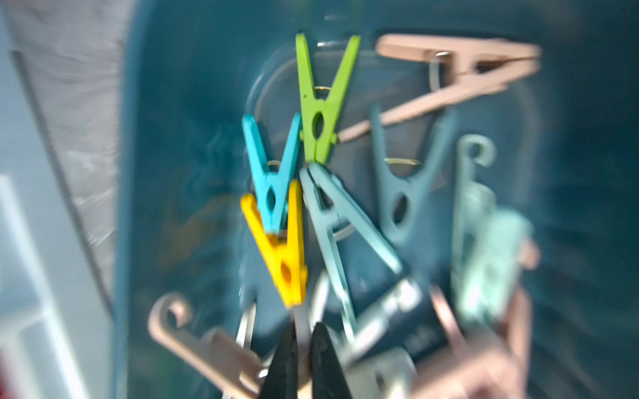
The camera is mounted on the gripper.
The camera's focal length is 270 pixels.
Q: Depth of the spot at pixel (328, 273) from the viewer?
A: 13.4 cm
Q: Depth of the spot at pixel (59, 222) from the viewer?
A: 15.6 cm
Q: Depth of the spot at pixel (557, 279) from the viewer?
A: 11.2 cm
Q: Depth of the spot at pixel (244, 169) from the viewer?
A: 13.6 cm
Q: Depth of the spot at pixel (447, 349) from the viewer?
A: 12.2 cm
